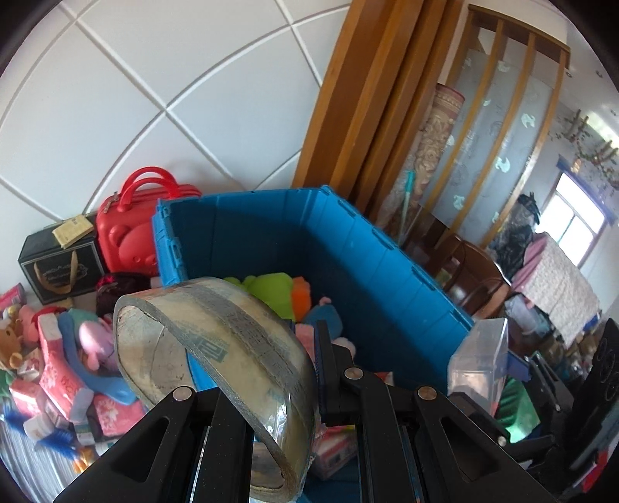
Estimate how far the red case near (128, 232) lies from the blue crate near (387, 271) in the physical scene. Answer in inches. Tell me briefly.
About 23.0 inches apart.
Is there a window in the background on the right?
Yes, there is a bright window in the background on the right.
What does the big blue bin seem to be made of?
It seems to be made of plastic.
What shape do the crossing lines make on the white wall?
Diamond shapes
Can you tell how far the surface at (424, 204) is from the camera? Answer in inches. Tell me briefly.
52.0 inches or so.
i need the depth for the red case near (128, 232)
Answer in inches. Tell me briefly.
Close to 17.2 inches.
